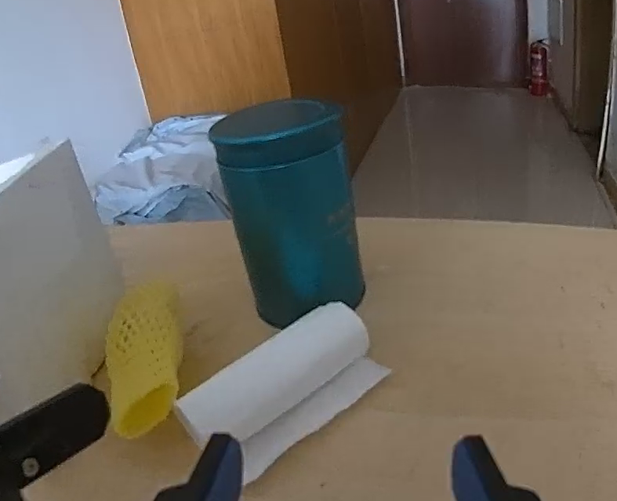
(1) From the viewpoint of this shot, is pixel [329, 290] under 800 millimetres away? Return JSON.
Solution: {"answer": true}
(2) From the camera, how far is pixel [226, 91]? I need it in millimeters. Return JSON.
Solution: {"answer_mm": 1618}
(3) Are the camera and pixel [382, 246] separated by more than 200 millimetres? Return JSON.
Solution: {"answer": true}
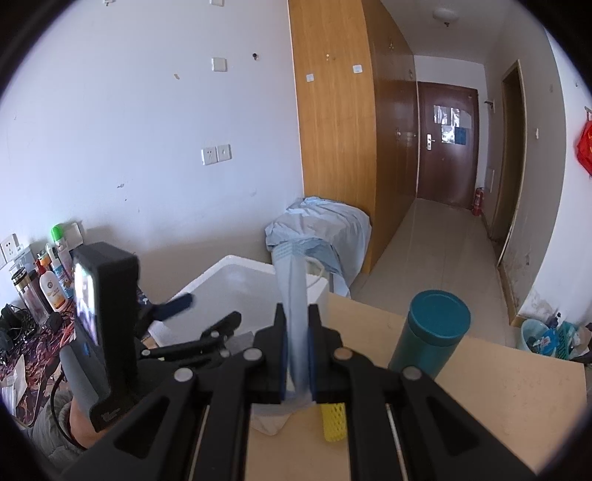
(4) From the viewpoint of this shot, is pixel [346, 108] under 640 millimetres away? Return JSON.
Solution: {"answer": false}
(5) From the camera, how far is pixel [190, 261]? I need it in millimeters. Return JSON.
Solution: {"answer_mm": 1089}
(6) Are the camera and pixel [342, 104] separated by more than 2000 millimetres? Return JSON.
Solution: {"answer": false}
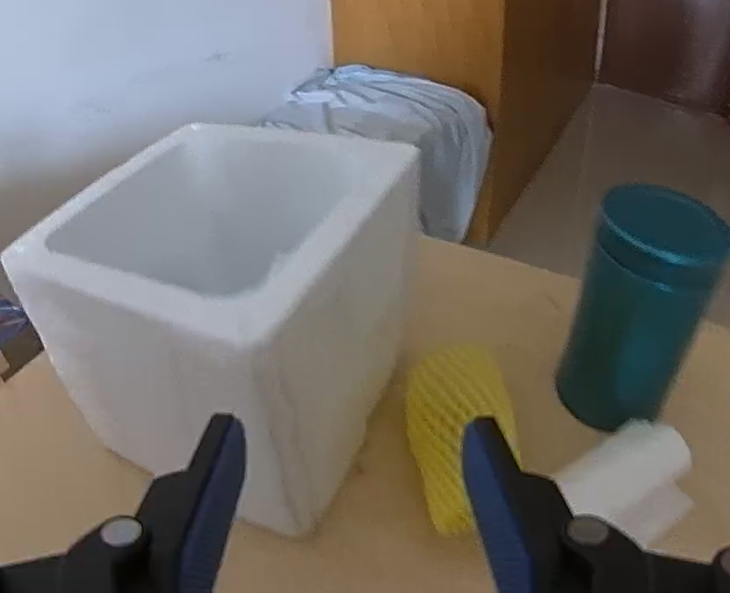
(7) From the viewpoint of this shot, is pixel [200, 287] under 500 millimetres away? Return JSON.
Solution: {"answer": true}
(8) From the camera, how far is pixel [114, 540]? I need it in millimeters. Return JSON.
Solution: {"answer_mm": 70}
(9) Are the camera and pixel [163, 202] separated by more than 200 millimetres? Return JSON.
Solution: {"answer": true}
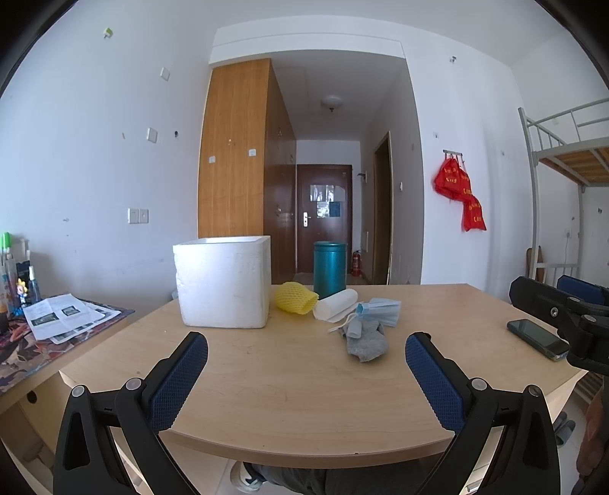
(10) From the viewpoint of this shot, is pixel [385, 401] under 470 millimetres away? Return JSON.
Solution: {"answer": true}
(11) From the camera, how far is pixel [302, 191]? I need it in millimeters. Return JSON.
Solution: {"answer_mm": 4117}
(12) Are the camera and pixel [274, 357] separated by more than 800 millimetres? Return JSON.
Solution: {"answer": false}
